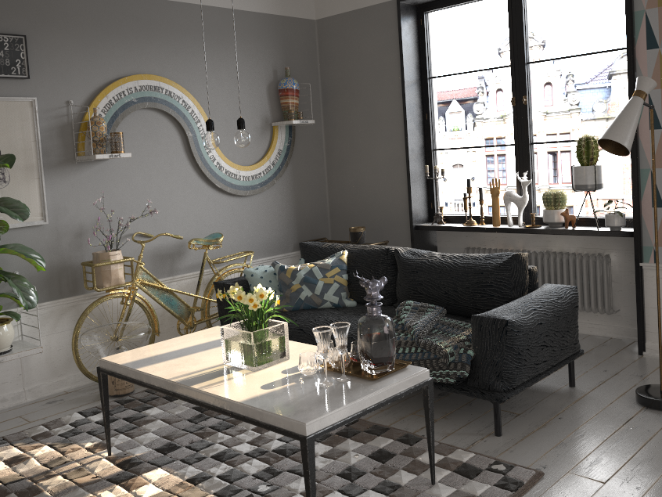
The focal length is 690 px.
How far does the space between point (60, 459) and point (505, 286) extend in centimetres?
248

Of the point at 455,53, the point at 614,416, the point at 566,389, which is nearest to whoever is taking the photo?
the point at 614,416

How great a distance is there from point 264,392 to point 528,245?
3.15m

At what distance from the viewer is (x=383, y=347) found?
9.30 feet

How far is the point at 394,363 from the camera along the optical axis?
9.77 feet

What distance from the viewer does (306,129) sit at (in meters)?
6.06

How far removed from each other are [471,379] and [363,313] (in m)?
1.02

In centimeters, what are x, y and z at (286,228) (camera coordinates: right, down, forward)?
(-38, -17, 595)

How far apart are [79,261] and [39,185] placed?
570 mm

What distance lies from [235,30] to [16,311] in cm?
269

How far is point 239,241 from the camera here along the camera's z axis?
5580 mm

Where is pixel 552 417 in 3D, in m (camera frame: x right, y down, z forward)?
(1.13, 0.86, 3.60)

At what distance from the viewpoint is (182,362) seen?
127 inches

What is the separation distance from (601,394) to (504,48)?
37307 mm

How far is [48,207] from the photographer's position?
175 inches

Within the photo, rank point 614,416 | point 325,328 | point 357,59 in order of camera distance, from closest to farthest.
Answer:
1. point 325,328
2. point 614,416
3. point 357,59

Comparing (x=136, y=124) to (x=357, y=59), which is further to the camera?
(x=357, y=59)

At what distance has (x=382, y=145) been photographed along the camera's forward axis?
5.76 m

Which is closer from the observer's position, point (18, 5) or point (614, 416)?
point (614, 416)

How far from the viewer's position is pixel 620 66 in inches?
1339

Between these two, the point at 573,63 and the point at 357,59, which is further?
the point at 573,63

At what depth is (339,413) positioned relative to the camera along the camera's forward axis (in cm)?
251

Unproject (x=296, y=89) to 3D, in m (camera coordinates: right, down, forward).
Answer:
(-0.29, -1.32, 5.69)
